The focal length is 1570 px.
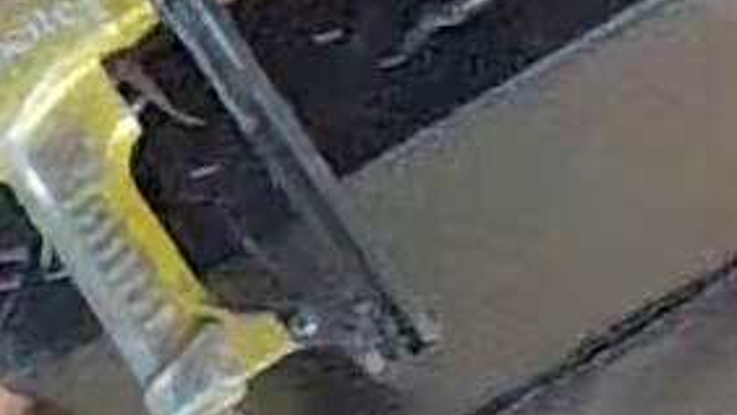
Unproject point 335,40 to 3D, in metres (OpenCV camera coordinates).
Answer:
(-0.013, -0.064, 0.604)

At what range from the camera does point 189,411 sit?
1.811ft

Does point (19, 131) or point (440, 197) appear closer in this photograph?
point (19, 131)

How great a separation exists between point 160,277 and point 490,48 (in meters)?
0.157

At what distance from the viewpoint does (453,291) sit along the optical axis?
1049mm

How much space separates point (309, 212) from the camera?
567mm

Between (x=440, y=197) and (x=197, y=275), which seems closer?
(x=197, y=275)

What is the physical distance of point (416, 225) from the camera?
1.029 meters

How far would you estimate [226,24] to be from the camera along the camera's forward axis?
22.80 inches

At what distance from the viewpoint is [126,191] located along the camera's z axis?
1.874 feet

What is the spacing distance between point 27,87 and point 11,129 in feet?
0.053

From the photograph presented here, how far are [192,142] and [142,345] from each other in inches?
3.10

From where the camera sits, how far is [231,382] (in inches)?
21.97

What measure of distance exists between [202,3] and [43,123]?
0.241 ft

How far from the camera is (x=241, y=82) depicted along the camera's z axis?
22.46 inches

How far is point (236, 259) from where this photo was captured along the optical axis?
1.888 feet

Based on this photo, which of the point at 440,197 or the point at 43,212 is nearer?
the point at 43,212

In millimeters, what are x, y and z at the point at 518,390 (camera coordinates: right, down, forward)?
(104, 127, 1086)

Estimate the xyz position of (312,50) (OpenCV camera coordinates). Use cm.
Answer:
(-2.2, -6.0, 60.1)

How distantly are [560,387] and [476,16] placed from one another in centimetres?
53.8

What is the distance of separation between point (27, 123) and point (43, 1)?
44 millimetres
